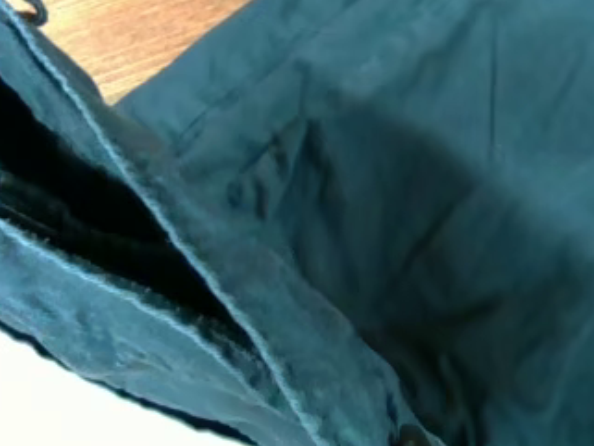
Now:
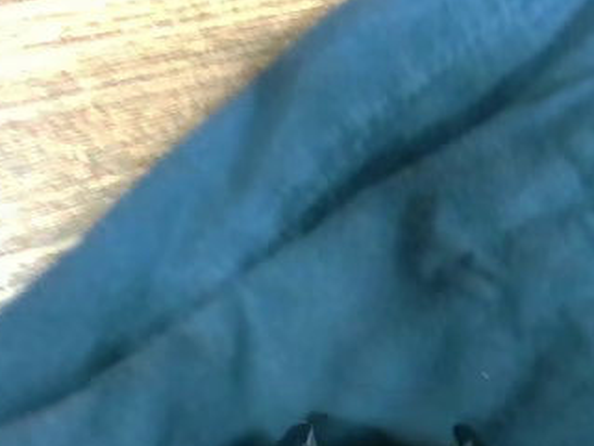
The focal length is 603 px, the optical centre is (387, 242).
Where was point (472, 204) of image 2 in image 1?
out of view
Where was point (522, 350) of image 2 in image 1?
[519, 33]
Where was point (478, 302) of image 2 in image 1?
[500, 14]
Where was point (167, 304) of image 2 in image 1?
[382, 12]
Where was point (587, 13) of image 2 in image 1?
out of view
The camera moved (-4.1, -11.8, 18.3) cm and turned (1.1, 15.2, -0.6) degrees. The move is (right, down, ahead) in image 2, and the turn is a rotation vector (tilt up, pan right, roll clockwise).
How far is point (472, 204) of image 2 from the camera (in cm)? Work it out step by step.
In image 1: out of view, so can't triangulate
Depth by eye ~ 12.1 cm
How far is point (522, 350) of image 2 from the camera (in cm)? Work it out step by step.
In image 1: (519, 33)
Lens distortion: small
Without the rotation = (519, 33) rotated by (-1.1, -15.2, 0.6) degrees = (359, 51)
Parallax in y = 51 - 350 = -299 px
Pixels from centre = 51 - 242 = -191 px
Depth = (focal length * move down - pixels from centre * move ahead) / parallax = (603 * (-11.8) - (-191) * 18.3) / (-299) = (-7115.4 - (-3495.3)) / (-299) = -3620.1 / (-299) = 12.1 cm
